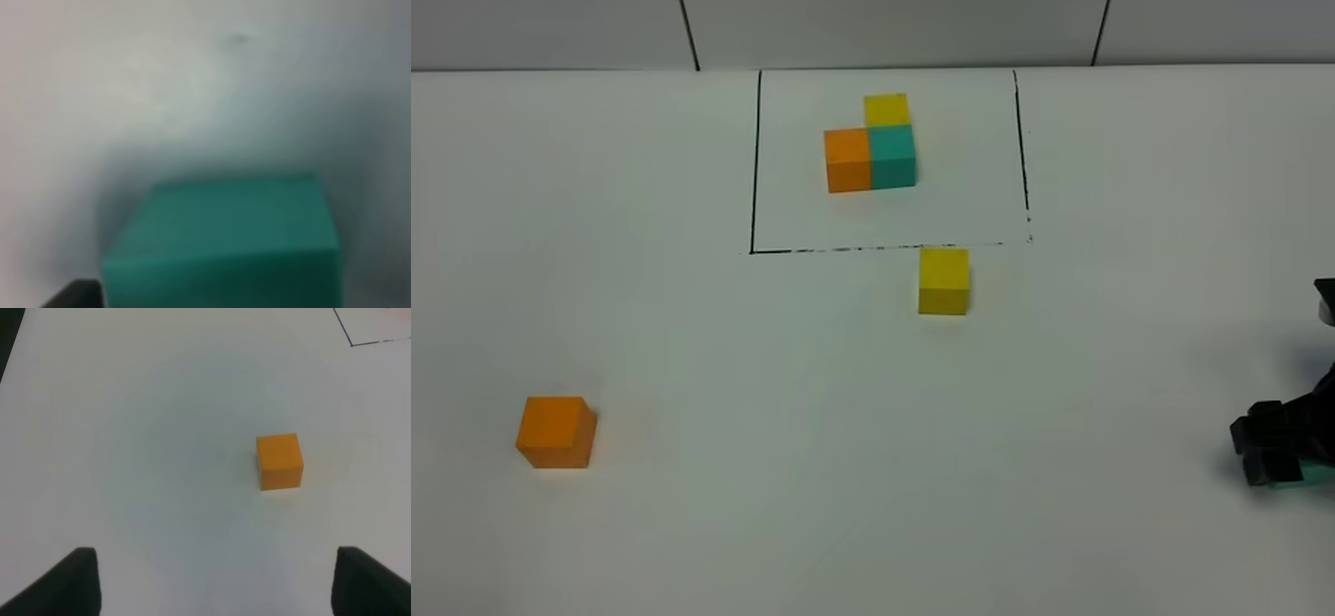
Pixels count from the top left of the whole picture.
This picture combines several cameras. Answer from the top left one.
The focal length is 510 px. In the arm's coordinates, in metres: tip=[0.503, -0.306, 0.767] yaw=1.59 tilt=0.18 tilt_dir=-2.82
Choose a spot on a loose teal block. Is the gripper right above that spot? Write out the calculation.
Loose teal block: at (224, 263)
Spot straight below the gripper: (252, 298)
Error right in the picture ~ -0.006 m
Error up in the picture ~ 0.018 m
Picture right, in the arm's axes = (cos(yaw), sin(yaw)) = (cos(1.59), sin(1.59)) = (-0.019, 1.000)
Picture up, in the arm's axes = (-sin(yaw), cos(yaw)) = (-1.000, -0.019)
Move = error right * picture right + error up * picture up = -0.006 * (-0.019, 1.000) + 0.018 * (-1.000, -0.019) = (-0.018, -0.006) m
New position = tip + move = (0.503, -0.306) + (-0.018, -0.006) = (0.485, -0.312) m
Length of the move = sqrt((-0.018)**2 + (-0.006)**2) = 0.019 m
Lined up (within 0.02 m)? 0.019 < 0.02, so yes
